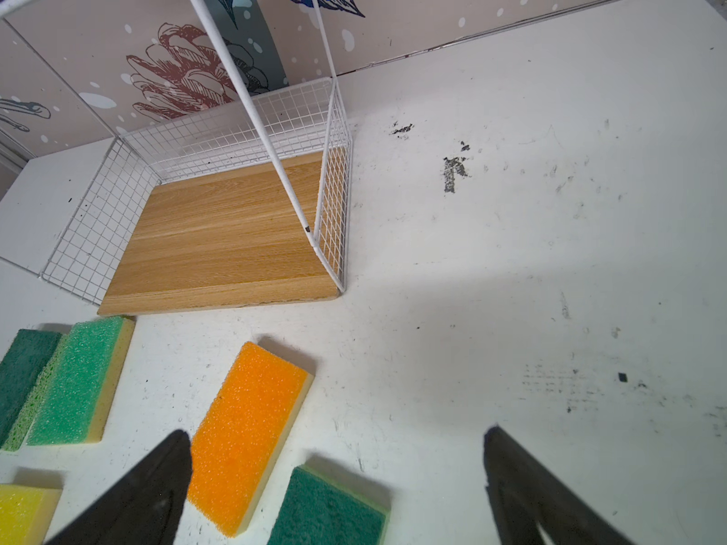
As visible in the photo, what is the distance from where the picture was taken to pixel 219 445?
9.42 inches

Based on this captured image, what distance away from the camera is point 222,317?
0.313 meters

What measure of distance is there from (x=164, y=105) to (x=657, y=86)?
2.312ft

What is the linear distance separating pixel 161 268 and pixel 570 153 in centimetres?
45.2

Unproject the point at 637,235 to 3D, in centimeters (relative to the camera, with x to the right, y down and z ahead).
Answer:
(21.9, -2.8, 26.7)

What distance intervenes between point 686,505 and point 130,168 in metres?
0.708

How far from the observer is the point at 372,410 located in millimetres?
247

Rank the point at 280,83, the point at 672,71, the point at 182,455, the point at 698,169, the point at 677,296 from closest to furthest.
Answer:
the point at 182,455, the point at 677,296, the point at 698,169, the point at 672,71, the point at 280,83

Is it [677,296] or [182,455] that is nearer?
[182,455]

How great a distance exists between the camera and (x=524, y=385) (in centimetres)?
23.5

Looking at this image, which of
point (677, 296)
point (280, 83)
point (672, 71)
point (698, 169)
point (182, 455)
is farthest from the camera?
point (280, 83)

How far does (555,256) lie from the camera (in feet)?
0.896

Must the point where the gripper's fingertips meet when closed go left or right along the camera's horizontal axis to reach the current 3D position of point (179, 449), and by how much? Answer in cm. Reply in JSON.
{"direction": "left", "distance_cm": 4.3}

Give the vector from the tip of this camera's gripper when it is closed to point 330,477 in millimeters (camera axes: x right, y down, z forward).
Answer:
(-16, 96, 138)

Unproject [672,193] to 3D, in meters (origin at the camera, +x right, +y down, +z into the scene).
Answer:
(0.255, -0.062, 0.278)

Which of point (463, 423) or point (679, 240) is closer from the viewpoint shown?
point (463, 423)

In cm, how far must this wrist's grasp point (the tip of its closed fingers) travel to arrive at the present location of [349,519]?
14.8

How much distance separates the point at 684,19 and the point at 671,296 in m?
0.326

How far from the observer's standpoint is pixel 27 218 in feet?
1.603

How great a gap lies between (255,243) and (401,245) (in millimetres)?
159

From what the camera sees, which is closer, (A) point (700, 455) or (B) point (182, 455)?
(B) point (182, 455)

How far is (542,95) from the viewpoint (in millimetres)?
358

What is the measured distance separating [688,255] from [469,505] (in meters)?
0.238

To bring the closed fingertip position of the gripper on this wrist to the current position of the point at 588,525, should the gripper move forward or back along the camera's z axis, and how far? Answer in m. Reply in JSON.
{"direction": "back", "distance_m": 0.030}

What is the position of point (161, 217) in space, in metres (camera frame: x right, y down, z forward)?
(-0.269, -0.068, 0.385)

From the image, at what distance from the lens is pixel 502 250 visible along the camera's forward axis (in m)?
0.284

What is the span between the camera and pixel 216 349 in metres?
0.297
